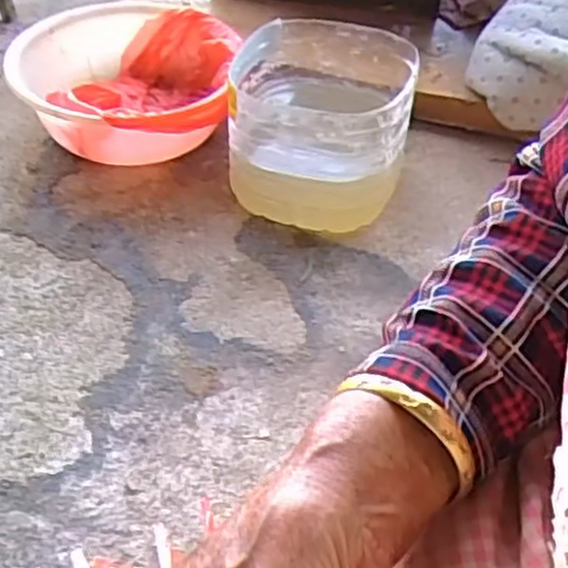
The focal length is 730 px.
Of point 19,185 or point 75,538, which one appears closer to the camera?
point 75,538

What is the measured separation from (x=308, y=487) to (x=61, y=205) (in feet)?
2.938

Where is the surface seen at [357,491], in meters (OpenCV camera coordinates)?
(0.024, 0.070, 0.244)

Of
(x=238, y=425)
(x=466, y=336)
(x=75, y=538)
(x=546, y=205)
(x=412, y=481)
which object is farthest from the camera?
(x=238, y=425)

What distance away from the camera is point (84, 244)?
0.992m

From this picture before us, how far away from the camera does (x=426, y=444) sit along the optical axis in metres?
0.269

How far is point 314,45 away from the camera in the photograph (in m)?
1.052

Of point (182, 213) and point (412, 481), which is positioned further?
point (182, 213)

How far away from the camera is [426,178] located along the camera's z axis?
1.136m

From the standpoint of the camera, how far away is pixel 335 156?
937 mm

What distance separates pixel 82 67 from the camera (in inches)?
49.39

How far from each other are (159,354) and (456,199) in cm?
51.5

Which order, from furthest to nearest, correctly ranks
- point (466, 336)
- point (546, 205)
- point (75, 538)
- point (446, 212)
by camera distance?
point (446, 212), point (75, 538), point (546, 205), point (466, 336)

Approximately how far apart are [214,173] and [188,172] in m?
0.040

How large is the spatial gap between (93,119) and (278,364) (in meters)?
0.430

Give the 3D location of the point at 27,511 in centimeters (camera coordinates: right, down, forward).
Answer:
(-25.9, 23.0, 72.7)

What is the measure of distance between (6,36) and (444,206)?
3.053ft

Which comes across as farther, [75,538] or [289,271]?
[289,271]

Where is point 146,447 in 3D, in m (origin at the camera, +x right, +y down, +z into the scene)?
(-0.150, 0.178, 0.787)

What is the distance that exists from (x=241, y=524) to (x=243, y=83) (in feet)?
2.862

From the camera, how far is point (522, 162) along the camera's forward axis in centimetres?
36.3

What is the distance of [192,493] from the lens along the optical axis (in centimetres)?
75.3

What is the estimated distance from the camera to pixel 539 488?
291mm
